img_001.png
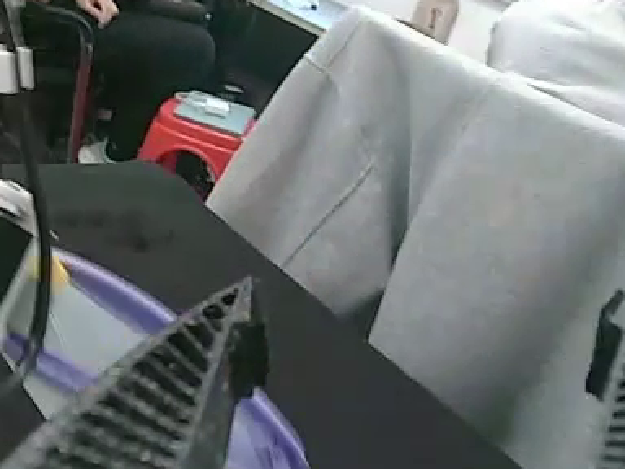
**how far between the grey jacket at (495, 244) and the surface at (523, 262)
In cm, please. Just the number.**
2.6

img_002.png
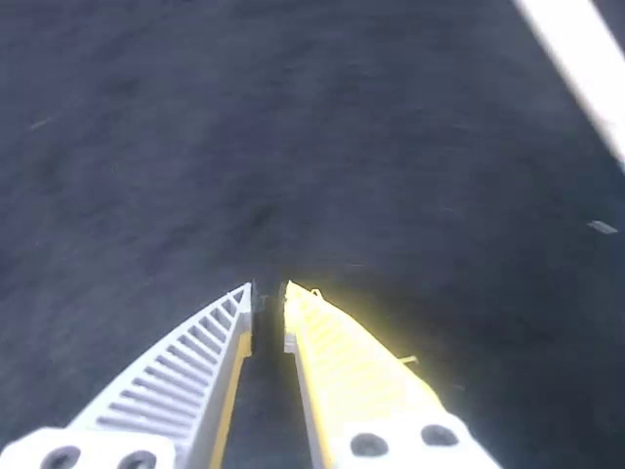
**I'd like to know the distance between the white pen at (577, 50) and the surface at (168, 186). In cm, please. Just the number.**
13.5

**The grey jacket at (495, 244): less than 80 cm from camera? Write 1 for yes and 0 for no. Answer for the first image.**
1

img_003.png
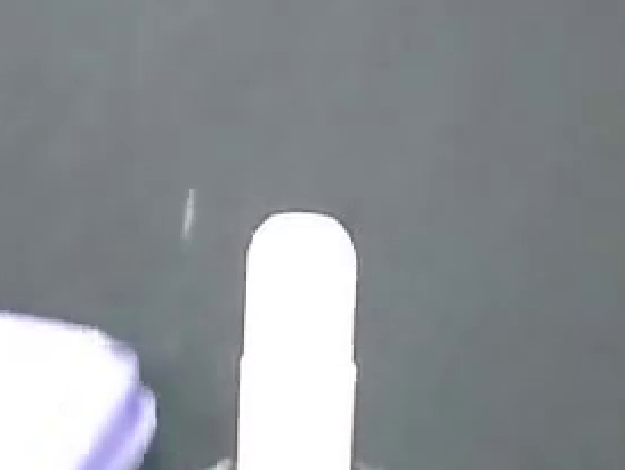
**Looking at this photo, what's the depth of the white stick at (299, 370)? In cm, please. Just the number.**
12.8

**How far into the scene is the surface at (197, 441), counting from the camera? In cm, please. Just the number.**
31.2

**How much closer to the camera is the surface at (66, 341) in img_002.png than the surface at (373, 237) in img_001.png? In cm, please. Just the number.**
54.7

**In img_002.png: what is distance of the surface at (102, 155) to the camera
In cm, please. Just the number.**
14.6

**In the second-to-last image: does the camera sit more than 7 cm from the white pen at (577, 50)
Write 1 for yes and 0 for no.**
1

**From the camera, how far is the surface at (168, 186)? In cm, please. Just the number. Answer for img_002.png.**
14.6

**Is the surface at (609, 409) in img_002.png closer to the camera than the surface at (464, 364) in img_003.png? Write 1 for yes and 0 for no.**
1

